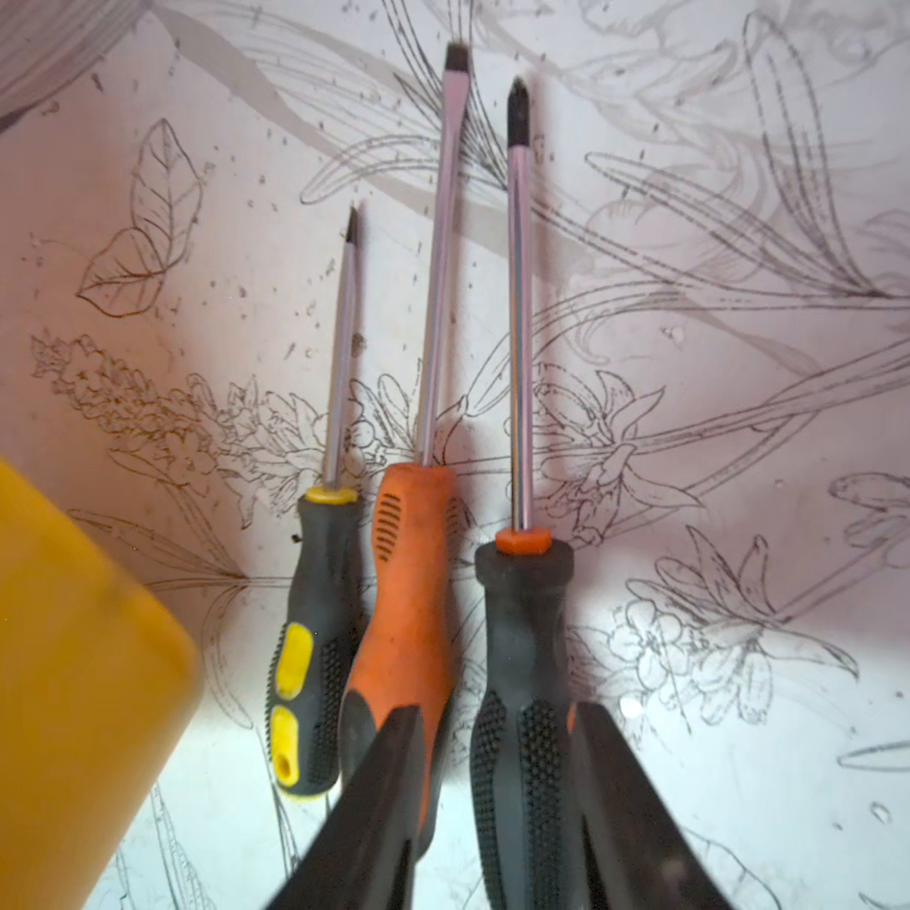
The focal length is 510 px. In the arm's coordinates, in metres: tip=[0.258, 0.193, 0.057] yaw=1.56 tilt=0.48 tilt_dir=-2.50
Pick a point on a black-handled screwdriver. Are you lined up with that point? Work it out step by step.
Black-handled screwdriver: at (519, 599)
Where the gripper would land: (532, 669)
Error right in the image ≈ -0.002 m
Error up in the image ≈ 0.016 m
Image right, in the arm's axes = (cos(yaw), sin(yaw)) = (cos(1.56), sin(1.56)) = (0.011, 1.000)
Image up, in the arm's axes = (-sin(yaw), cos(yaw)) = (-1.000, 0.011)
Move = error right × image right + error up × image up = -0.002 × (0.011, 1.000) + 0.016 × (-1.000, 0.011) = (-0.016, -0.002) m
Goal = tip + move = (0.258, 0.193) + (-0.016, -0.002) = (0.242, 0.191) m
Length of the move = √((-0.016)² + (-0.002)²) = 0.016 m
Lined up (within 0.02 m)? 0.016 < 0.02, so yes
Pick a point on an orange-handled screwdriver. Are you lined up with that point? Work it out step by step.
Orange-handled screwdriver: at (409, 599)
Where the gripper would land: (532, 669)
Error right in the image ≈ -0.031 m
Error up in the image ≈ 0.012 m
Image right, in the arm's axes = (cos(yaw), sin(yaw)) = (cos(1.56), sin(1.56)) = (0.011, 1.000)
Image up, in the arm's axes = (-sin(yaw), cos(yaw)) = (-1.000, 0.011)
Move = error right × image right + error up × image up = -0.031 × (0.011, 1.000) + 0.012 × (-1.000, 0.011) = (-0.012, -0.031) m
Goal = tip + move = (0.258, 0.193) + (-0.012, -0.031) = (0.246, 0.162) m
Length of the move = √((-0.012)² + (-0.031)²) = 0.033 m
Lined up (within 0.02 m)? 0.033 ≥ 0.02, so no
